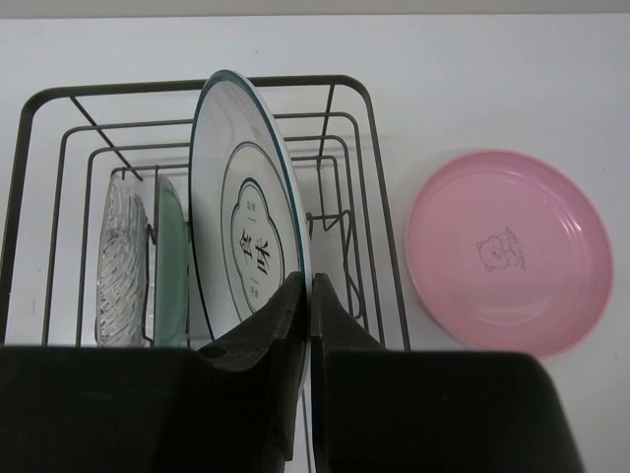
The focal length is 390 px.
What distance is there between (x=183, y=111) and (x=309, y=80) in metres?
0.17

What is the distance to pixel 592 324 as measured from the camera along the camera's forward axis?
34.5cm

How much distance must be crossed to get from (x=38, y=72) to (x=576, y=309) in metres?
0.59

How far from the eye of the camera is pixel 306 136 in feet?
1.32

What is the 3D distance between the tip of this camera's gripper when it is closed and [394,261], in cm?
12.4

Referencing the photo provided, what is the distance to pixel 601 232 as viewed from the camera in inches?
14.54

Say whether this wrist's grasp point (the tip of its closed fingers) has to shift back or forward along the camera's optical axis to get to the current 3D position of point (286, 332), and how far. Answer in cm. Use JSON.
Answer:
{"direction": "back", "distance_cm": 6.1}

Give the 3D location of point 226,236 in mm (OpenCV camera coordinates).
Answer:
(-54, 1, 217)

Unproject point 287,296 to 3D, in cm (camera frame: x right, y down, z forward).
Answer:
(-1.1, 1.9, 11.5)

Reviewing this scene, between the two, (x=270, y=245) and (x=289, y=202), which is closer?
(x=289, y=202)

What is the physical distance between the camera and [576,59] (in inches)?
17.89

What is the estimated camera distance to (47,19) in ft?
1.38

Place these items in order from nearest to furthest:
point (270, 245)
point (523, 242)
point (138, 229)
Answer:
1. point (270, 245)
2. point (138, 229)
3. point (523, 242)

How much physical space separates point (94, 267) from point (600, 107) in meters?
0.56

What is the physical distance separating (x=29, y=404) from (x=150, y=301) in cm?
22.5

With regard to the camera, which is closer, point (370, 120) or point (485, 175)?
point (370, 120)

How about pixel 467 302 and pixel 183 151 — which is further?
pixel 183 151

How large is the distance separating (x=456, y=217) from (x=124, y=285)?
299 millimetres

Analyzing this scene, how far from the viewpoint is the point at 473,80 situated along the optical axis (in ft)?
1.43

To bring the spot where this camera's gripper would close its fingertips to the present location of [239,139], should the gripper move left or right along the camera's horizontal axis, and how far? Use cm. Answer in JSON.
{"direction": "left", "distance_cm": 3.4}

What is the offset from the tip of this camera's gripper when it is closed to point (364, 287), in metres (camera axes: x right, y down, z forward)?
(0.044, 0.031, 0.215)

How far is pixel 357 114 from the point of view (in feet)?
1.36

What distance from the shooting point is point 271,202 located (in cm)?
17.6

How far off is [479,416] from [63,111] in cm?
47.9

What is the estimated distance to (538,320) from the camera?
36.0 cm

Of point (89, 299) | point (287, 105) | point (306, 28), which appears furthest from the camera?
point (306, 28)

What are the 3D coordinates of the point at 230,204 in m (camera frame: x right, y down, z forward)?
(-0.050, -0.016, 0.207)
